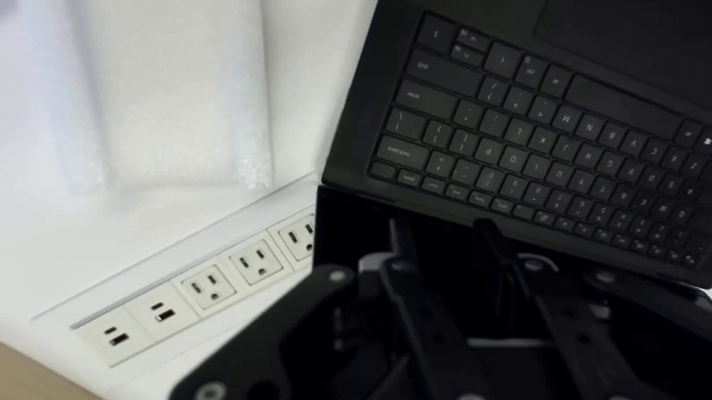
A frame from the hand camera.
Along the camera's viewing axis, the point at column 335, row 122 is 0.27 metres out.
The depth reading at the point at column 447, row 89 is 0.26 metres.
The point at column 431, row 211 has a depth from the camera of 0.29 metres.
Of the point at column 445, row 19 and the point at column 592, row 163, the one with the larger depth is the point at column 592, row 163.
